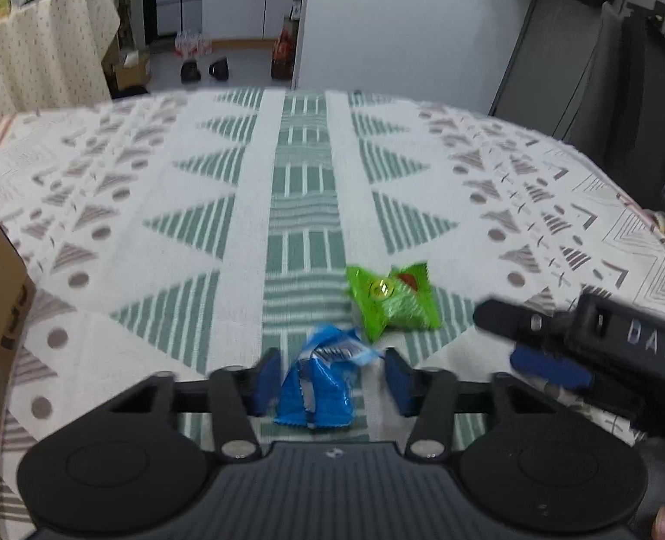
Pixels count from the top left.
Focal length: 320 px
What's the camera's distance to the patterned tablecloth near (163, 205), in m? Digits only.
0.235
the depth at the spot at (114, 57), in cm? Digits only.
129.5
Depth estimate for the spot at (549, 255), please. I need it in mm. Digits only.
252
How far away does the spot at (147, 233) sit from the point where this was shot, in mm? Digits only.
213
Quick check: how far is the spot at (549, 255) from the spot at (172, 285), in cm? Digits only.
31.3
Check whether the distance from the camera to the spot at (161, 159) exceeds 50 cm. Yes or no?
no
